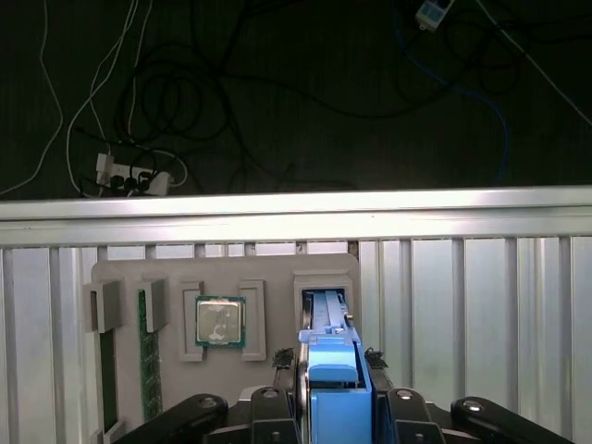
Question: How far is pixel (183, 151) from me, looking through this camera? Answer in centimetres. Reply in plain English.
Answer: The distance between the lens and pixel (183, 151) is 112.0 cm.

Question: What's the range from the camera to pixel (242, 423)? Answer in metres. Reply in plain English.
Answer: Along the camera's viewing axis, pixel (242, 423) is 0.101 m out.

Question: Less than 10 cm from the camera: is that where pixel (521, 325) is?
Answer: Nope.

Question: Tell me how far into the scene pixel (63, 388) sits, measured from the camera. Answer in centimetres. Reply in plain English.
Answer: Pixel (63, 388) sits 29.2 cm from the camera.

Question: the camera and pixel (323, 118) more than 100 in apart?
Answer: Nope.

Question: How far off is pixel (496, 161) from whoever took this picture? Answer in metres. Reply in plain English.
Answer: The camera sees pixel (496, 161) at a depth of 1.074 m.

